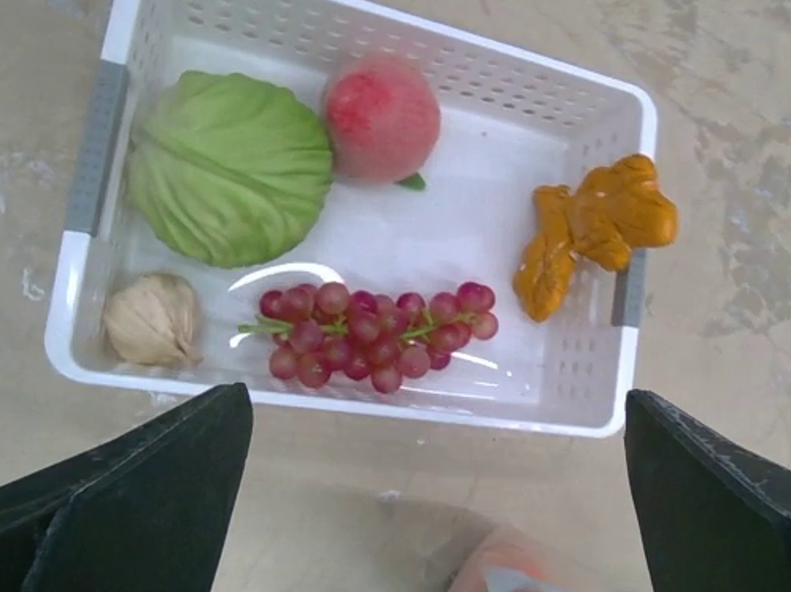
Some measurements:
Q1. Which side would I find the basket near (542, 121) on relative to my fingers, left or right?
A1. right

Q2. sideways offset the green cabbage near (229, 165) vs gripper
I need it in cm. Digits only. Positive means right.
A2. -11

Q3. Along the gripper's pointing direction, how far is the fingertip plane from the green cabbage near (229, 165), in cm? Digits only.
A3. 18

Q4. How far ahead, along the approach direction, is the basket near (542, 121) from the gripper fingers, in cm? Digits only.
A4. 31

